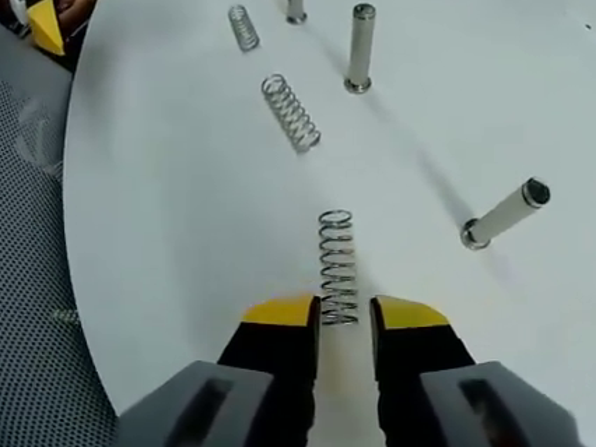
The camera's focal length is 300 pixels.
the surface at column 274, row 37 distance from viewpoint:
0.208 m.
the surface at column 382, row 321 distance from viewpoint:
0.092 m.
the surface at column 301, row 211 distance from viewpoint:
0.150 m.
the surface at column 176, row 18 distance from viewpoint:
0.239 m.
the surface at column 333, row 18 distance from viewpoint:
0.214 m.
the surface at column 316, row 180 distance from viewpoint:
0.155 m.
depth at the surface at column 486, row 56:
0.188 m.
